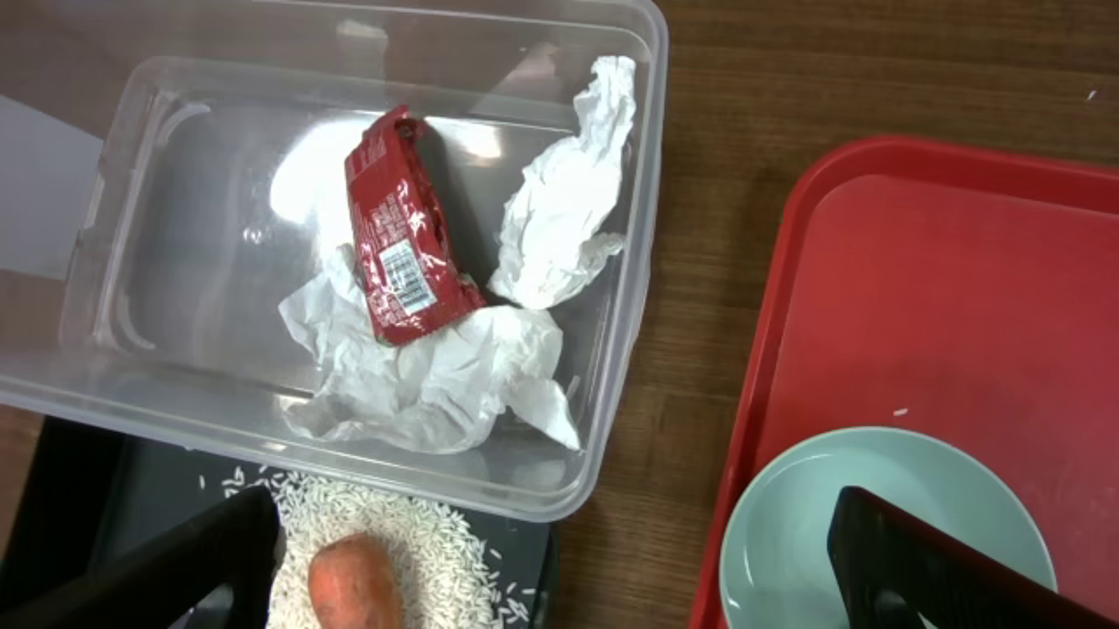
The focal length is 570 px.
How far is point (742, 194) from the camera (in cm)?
28.8
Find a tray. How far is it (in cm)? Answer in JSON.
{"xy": [938, 322], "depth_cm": 26.4}
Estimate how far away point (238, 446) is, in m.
0.208
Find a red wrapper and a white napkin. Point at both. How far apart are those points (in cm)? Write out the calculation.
Red wrapper: pixel (422, 296), depth ≈ 26.3 cm
White napkin: pixel (553, 255), depth ≈ 25.4 cm
Offset across the image ≈ 6.3 cm
Depth offset = 26.3 - 25.4 = 0.9 cm
Distance = sqrt(offset across the image^2 + depth offset^2) = sqrt(6.3^2 + 0.9^2) = 6.4 cm
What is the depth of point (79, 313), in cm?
31.9
